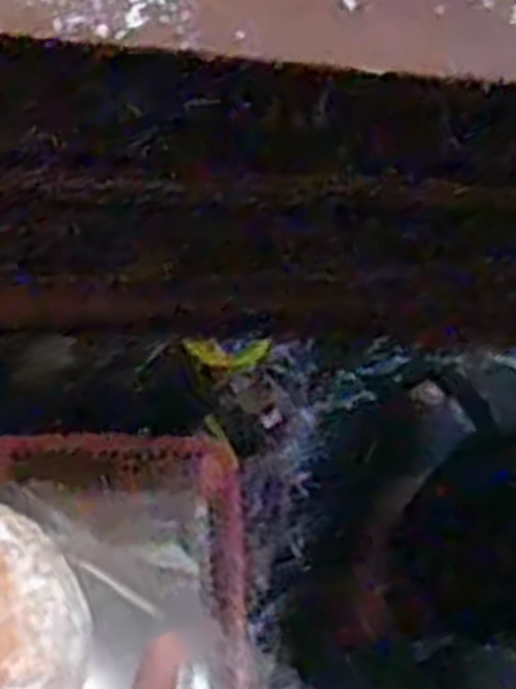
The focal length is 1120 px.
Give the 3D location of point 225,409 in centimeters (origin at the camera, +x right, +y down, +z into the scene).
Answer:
(-2.7, 5.1, 90.3)

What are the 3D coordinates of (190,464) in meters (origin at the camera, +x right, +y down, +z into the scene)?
(-0.054, 0.092, 0.887)

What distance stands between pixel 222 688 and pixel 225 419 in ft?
0.648

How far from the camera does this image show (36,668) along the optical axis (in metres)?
0.316

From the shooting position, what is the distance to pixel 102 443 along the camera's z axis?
856 millimetres

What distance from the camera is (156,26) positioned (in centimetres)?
37.6

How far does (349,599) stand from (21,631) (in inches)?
23.31

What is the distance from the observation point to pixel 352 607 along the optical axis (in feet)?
2.905

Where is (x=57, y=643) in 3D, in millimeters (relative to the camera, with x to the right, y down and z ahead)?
(-58, 84, 323)

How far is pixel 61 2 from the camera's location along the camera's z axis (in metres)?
0.374

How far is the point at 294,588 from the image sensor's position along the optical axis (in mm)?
883

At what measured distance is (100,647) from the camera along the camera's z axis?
826mm

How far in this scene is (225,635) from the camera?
857mm

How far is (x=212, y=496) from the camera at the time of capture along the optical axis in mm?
887
